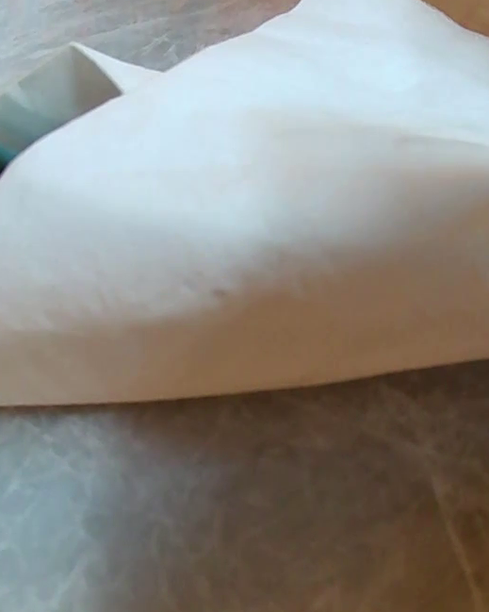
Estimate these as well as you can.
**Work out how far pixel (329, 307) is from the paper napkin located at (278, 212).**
0.013 m

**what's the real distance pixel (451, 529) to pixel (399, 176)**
0.046 m

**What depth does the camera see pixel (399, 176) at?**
0.079 m

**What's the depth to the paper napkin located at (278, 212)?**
0.077 m

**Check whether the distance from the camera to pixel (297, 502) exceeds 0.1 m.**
No

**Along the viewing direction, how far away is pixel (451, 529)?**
0.075 m

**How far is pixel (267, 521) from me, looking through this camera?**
0.075 m

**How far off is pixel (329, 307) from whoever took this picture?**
0.078 m

